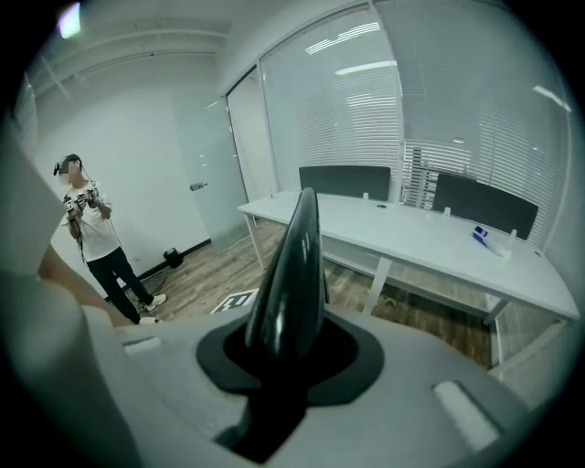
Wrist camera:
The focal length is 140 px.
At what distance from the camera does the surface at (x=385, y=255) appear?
1.5 feet.
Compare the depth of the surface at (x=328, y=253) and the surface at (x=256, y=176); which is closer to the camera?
The surface at (x=328, y=253).
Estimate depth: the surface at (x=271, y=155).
4.6 feet.
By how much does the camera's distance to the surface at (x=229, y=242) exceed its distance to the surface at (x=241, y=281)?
2.4 feet.
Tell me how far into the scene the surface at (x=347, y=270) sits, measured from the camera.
4.5 feet.
